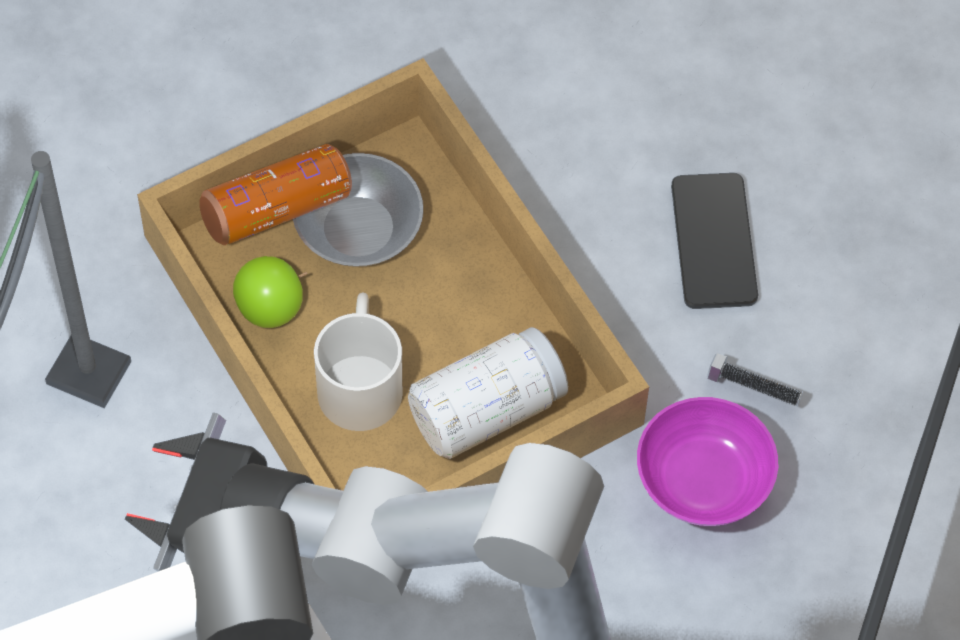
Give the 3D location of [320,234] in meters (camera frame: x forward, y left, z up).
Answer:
(2.667, 0.148, 0.079)

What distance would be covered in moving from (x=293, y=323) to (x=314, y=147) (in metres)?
0.174

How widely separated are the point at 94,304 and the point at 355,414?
0.913 ft

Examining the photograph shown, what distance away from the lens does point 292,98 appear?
2751 mm

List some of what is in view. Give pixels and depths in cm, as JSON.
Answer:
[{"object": "bolt", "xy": [751, 380], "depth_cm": 259.0}, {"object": "bowl", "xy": [707, 461], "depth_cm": 256.6}]

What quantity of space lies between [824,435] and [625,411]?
189 mm

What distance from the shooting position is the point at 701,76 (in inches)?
109.04

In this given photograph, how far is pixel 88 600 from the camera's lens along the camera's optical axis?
190.6 centimetres

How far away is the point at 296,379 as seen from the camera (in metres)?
2.602

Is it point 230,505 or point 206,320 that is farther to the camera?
point 206,320

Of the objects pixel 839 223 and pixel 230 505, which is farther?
pixel 839 223

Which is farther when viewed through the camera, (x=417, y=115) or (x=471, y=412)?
(x=417, y=115)

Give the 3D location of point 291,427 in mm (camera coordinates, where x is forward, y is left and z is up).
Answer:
(2498, 164, -94)

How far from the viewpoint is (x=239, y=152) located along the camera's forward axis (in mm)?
2633

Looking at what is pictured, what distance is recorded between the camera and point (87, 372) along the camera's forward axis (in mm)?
2586

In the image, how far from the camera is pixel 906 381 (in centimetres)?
261.3

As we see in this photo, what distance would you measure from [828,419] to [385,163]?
18.66 inches

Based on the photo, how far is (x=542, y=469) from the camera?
2032mm
